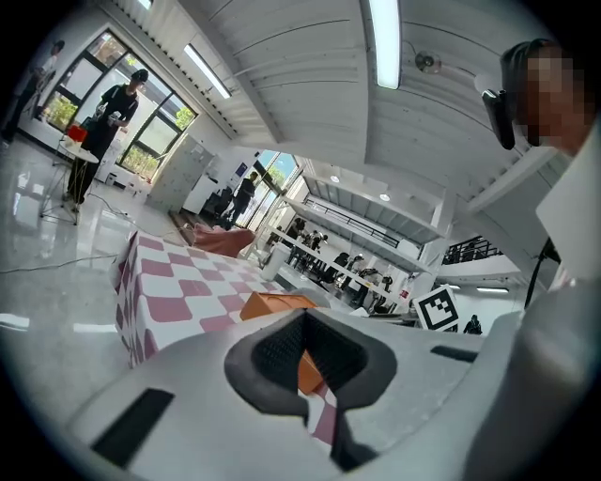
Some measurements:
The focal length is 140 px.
- nearer item, point (382, 258) vs point (312, 154): point (382, 258)
- range point (198, 224) to point (189, 155) (meters): 2.48
- front-most of point (330, 150), point (325, 120): point (325, 120)
- depth at point (189, 155) (meters): 2.55
- camera-to-point (198, 224) distance (meters): 1.55
- estimated depth of point (400, 188) (meters): 1.97
- Euclidean distance point (382, 258) to point (330, 150) (meters): 2.12
